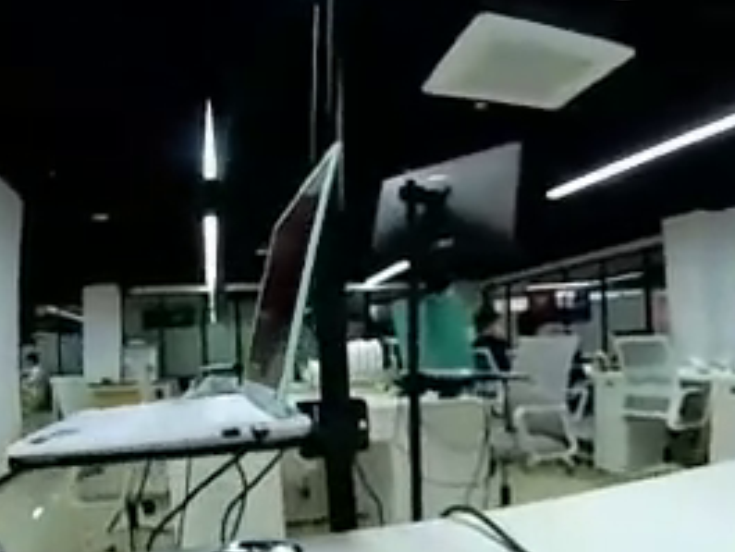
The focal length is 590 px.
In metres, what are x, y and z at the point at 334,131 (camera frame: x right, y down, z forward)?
(-0.043, -0.182, 0.721)

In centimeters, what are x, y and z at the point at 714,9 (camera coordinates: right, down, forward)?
(177.2, -152.5, 251.6)

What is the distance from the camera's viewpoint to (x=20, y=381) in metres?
4.74

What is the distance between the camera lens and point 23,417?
475.8 cm

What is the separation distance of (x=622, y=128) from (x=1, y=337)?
5.36 meters

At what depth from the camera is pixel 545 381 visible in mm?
2638

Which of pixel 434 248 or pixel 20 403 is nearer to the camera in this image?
pixel 434 248

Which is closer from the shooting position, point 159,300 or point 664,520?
point 664,520

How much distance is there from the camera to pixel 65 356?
201.76 inches

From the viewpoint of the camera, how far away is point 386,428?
80.85 inches

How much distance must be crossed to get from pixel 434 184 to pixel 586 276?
3.85 m

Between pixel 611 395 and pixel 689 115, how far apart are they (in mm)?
2196

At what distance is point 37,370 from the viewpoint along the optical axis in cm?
494.7

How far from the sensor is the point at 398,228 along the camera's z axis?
1.99 m

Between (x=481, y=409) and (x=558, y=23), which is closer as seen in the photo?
(x=481, y=409)

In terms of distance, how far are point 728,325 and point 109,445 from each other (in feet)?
17.63

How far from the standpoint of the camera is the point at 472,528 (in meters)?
0.55

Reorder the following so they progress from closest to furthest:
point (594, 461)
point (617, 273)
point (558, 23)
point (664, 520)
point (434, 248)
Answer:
1. point (664, 520)
2. point (434, 248)
3. point (558, 23)
4. point (594, 461)
5. point (617, 273)

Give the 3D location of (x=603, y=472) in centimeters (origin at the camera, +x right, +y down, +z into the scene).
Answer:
(158.9, 130.2, 355.8)

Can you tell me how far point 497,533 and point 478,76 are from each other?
10.327 feet

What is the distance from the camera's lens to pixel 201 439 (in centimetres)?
46.2

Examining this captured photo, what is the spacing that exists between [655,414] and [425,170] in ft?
7.68

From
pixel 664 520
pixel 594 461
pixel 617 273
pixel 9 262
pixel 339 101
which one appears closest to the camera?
pixel 664 520
